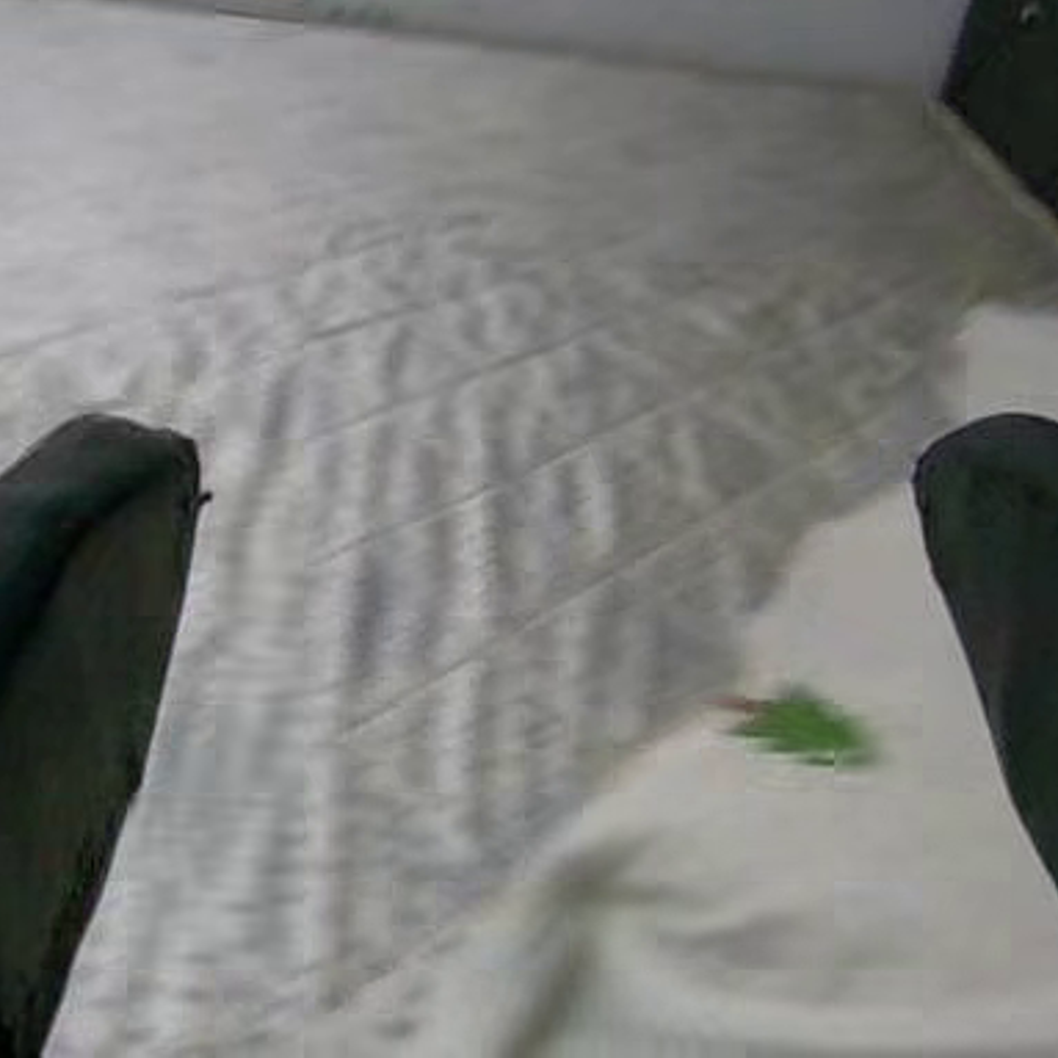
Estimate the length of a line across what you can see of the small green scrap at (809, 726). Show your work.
Actual span ~ 4.8 cm
Opposite edges: (733, 703), (873, 746)
Apparent span = sqrt((873 - 733)**2 + (746 - 703)**2) = 146 px
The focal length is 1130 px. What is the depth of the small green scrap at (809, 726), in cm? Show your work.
Distance from the camera = focal length * actual span / apparent span = 1130 * 4.8 / 146 = 37.2 cm
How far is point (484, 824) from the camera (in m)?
0.485
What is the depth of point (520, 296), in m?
0.858
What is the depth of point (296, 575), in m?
0.593
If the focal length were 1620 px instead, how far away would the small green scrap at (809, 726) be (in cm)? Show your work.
Distance from the camera = focal length * actual span / apparent span = 1620 * 4.8 / 146 = 53.3 cm
